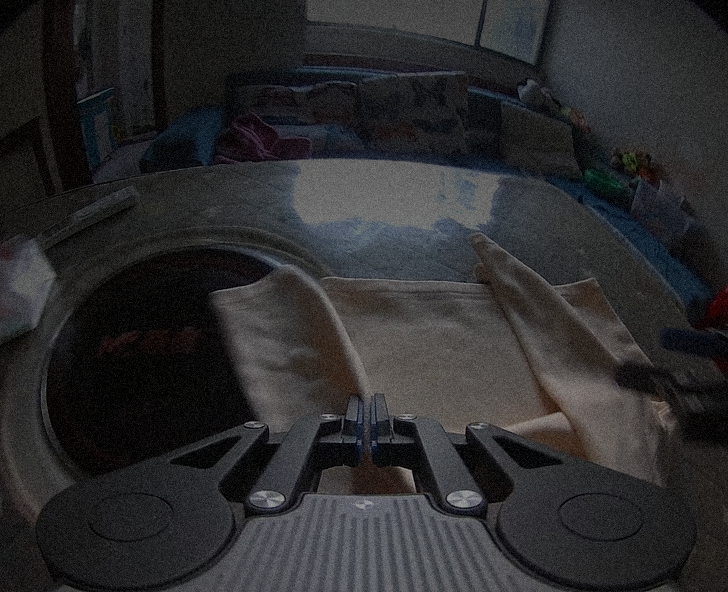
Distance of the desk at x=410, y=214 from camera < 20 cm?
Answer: no
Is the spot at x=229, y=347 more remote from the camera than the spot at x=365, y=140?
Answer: no
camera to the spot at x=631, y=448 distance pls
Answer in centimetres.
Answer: 15.3
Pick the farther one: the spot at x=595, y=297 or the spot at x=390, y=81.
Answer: spot at x=390, y=81
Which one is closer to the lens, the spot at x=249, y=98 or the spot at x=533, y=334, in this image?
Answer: spot at x=533, y=334
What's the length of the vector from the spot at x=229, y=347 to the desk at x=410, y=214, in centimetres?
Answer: 24.7
